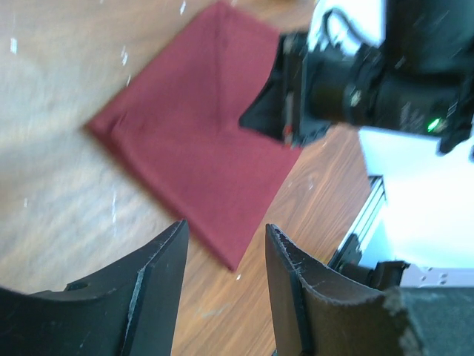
[request] Distance from the jaw tips to the dark red cloth napkin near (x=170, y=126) along the approach axis?
[reply] Around 15.8 cm forward.
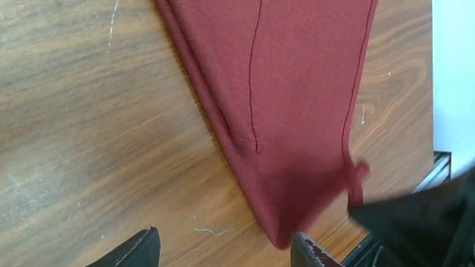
[request] Distance from the jaw tips to the fabric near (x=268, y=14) along the approach axis?
[reply] Around 25.5 cm forward.
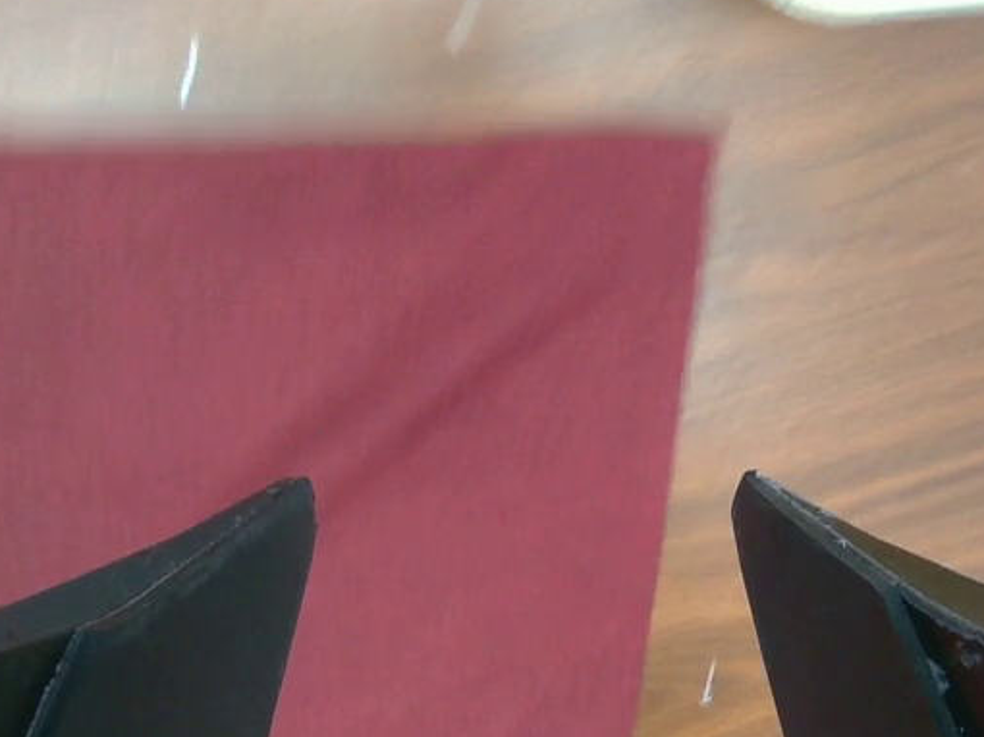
[request] Distance from the jaw tips to the fabric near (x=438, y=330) along the approach axis?
[reply] Around 11.3 cm forward.
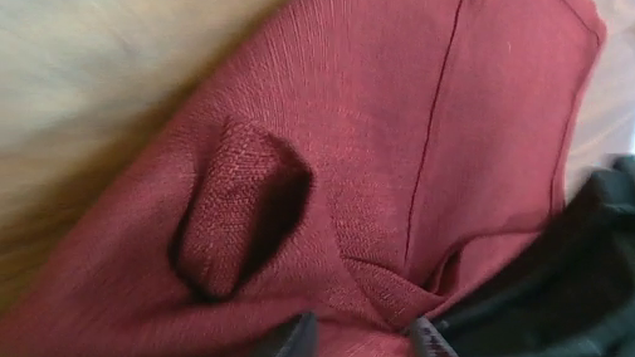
[request] Distance from the jaw tips to the fabric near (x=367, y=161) along the approach axis?
[reply] Around 6.1 cm forward.
